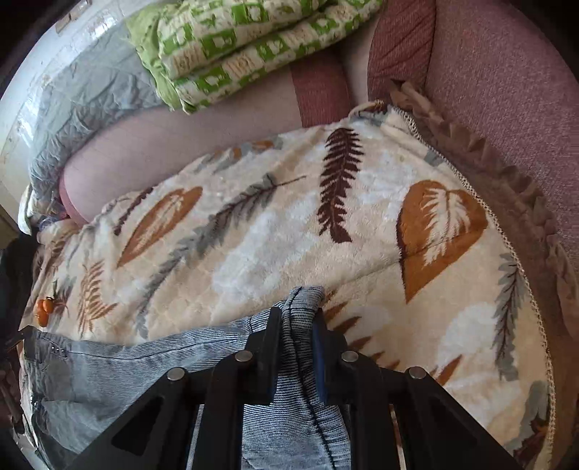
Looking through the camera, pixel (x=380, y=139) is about 284 millimetres away.
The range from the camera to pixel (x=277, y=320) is 103 millimetres.
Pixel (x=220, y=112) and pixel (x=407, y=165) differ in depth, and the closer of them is pixel (x=407, y=165).
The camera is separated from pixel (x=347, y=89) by 333 millimetres.
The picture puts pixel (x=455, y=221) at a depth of 187 millimetres.
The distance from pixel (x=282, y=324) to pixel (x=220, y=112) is 370 millimetres.
